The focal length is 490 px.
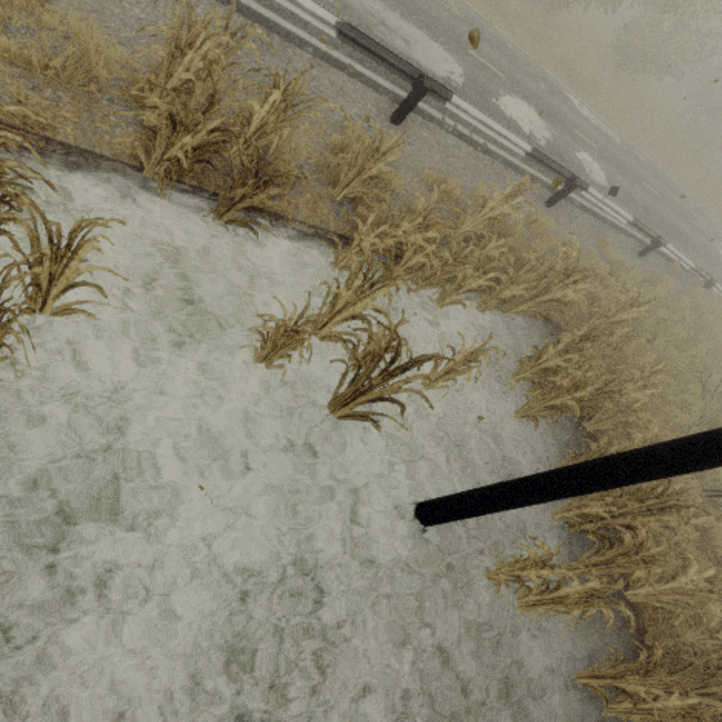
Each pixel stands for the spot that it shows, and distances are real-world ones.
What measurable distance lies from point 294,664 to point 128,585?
1594mm

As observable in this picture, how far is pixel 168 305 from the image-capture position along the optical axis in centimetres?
535

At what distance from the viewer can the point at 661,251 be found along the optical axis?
631 inches

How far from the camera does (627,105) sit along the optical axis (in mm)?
24798

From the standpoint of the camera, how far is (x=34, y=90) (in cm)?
506

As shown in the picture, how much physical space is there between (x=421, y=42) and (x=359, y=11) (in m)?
1.85

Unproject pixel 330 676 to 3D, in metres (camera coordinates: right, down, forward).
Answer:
(-0.25, 2.86, 4.65)

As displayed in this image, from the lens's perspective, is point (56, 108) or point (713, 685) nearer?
point (56, 108)

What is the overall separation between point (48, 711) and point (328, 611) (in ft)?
7.23

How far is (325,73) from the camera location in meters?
8.27

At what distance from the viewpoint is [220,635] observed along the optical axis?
14.2 feet

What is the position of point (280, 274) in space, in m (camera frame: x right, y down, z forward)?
(-1.00, -1.12, 6.39)

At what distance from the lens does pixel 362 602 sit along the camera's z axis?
5111mm

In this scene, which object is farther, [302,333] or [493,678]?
[493,678]

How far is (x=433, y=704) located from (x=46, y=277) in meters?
5.27

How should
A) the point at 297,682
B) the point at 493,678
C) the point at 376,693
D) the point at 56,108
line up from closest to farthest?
the point at 297,682 → the point at 376,693 → the point at 56,108 → the point at 493,678

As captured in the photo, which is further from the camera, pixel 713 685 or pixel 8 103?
pixel 713 685

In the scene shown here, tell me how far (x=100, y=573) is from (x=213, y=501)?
1002 millimetres

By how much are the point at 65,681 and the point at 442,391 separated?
503 centimetres

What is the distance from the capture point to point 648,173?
65.2 feet

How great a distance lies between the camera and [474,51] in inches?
502

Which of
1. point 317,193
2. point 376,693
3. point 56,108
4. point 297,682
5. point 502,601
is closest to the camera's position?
point 297,682
